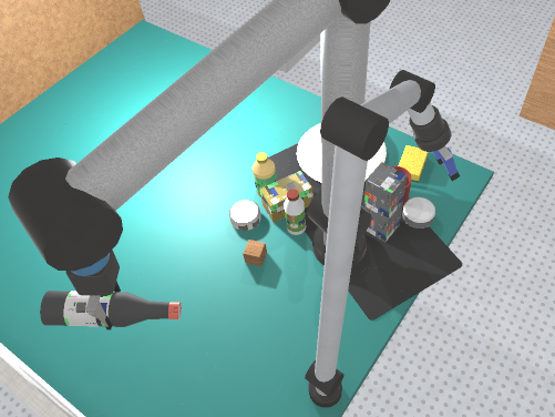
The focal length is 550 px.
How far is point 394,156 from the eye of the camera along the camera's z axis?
1.613 meters

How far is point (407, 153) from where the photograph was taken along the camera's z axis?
1.572m

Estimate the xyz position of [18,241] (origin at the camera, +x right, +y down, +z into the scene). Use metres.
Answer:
(-0.715, 0.090, 1.556)

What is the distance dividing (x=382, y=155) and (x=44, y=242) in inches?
43.14

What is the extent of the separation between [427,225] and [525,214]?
1.109m

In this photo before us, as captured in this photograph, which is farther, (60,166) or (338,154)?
(60,166)

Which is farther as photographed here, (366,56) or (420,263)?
(420,263)

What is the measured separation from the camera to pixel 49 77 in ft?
6.291

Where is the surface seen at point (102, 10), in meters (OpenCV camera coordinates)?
(-0.618, -0.700, 1.968)

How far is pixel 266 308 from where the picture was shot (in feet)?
4.467

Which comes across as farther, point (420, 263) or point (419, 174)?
point (419, 174)

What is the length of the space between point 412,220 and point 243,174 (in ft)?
1.680

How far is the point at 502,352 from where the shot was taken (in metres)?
1.986

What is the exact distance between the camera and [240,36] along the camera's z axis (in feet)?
2.551

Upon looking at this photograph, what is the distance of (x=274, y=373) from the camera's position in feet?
4.148

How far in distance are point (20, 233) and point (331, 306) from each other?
1.047 m

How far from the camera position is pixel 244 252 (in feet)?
4.629
